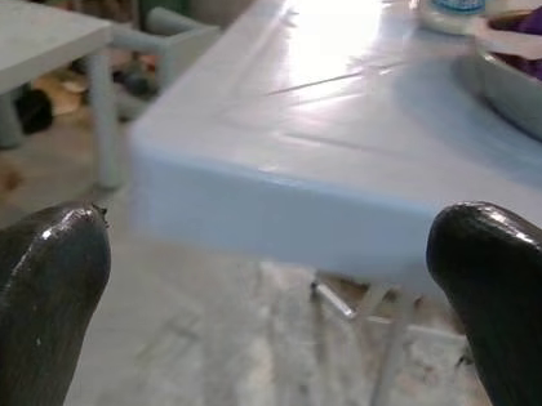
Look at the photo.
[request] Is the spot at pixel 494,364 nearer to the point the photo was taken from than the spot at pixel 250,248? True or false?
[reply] true
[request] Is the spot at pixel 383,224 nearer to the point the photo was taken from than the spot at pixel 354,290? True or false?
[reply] true
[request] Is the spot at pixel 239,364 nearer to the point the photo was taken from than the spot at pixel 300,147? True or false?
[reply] false
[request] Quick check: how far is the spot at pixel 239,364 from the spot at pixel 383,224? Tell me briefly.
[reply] About 86.7 cm.
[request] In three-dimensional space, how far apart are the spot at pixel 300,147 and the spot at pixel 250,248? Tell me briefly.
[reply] Somewhere around 5.0 cm.
